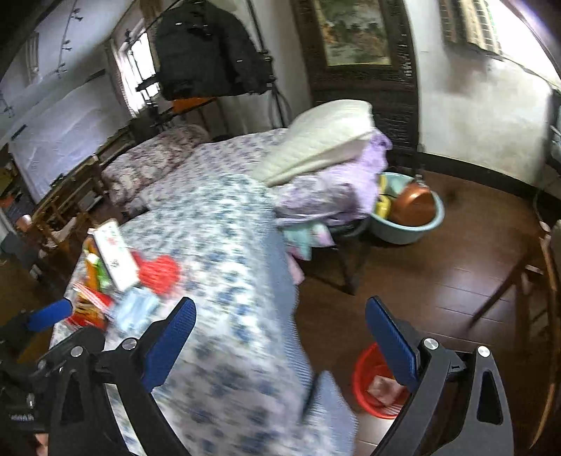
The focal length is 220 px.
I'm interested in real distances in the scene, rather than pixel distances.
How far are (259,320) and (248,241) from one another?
0.140 m

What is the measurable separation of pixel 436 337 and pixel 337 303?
0.384 m

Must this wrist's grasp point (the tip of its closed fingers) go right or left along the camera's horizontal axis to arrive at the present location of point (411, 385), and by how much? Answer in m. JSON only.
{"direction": "right", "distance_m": 0.046}

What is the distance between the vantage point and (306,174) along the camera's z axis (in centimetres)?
53.2

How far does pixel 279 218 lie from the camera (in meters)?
0.569

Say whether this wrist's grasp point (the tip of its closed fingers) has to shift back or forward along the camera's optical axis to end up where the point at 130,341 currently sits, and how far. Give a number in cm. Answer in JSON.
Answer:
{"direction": "back", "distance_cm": 6.5}

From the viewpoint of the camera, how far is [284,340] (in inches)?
8.61

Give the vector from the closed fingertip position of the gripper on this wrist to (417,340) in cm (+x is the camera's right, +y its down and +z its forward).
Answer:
(5.3, 0.4, -6.2)

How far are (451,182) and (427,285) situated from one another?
2.708ft

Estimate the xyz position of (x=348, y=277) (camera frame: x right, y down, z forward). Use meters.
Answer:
(0.216, 0.122, 0.667)

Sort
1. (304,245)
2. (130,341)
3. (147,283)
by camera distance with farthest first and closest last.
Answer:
(304,245) → (147,283) → (130,341)

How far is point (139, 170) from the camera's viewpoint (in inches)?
43.44

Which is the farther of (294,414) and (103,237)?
(103,237)

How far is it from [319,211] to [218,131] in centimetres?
164.2

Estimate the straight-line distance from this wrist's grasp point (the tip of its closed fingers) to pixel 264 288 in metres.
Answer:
0.138

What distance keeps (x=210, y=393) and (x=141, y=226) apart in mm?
388

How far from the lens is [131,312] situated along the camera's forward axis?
20.8cm

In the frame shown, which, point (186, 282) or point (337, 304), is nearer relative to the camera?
point (186, 282)

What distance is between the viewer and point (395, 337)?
7.3cm

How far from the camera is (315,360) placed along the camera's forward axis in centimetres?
59.8

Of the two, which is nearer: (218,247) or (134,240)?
(218,247)

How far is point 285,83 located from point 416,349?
1480mm

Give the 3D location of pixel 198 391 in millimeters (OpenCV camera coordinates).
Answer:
(-77, 142, 154)

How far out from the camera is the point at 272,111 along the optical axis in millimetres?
1177

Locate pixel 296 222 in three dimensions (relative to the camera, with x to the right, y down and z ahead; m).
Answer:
(0.038, -0.044, 0.547)

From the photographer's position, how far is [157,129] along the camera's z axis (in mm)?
2268

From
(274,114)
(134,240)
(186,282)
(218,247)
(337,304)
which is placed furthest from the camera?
(274,114)
